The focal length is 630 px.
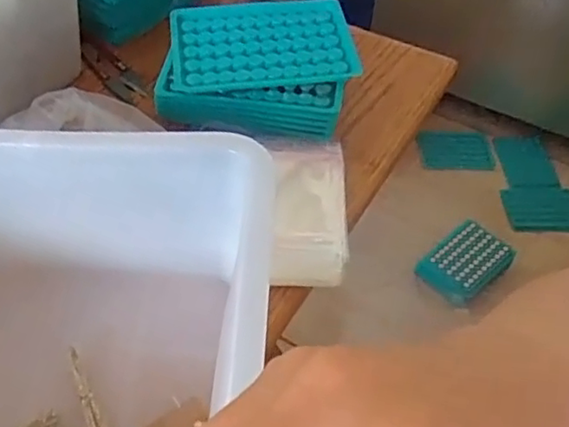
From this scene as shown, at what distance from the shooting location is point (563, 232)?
43.08 inches

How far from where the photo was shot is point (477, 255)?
1.005 m

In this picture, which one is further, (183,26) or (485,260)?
(485,260)

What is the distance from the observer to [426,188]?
1135mm

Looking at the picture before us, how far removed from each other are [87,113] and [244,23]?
137 millimetres

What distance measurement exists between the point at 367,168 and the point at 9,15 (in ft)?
0.848

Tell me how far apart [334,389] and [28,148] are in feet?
0.784

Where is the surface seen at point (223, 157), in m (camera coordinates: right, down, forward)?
(-0.031, -0.028, 0.313)

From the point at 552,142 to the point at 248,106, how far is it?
2.960 ft

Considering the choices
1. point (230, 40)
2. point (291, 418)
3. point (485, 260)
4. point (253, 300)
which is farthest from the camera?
point (485, 260)

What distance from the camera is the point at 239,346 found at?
26.6 cm

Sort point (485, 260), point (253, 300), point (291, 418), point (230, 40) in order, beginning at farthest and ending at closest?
point (485, 260), point (230, 40), point (253, 300), point (291, 418)

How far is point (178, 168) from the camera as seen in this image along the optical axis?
318 millimetres

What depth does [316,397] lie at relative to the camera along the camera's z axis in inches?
5.16

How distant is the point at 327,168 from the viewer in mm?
433

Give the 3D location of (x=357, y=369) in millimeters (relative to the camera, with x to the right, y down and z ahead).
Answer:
(15, 34, 137)

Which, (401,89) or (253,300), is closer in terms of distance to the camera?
(253,300)

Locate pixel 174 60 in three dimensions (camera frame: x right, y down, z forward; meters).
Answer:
(-0.079, -0.109, 0.446)

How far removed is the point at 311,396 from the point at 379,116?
0.370 m

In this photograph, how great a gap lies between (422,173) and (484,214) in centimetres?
12.7

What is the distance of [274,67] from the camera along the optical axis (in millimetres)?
445

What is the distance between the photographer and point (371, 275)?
3.339 ft
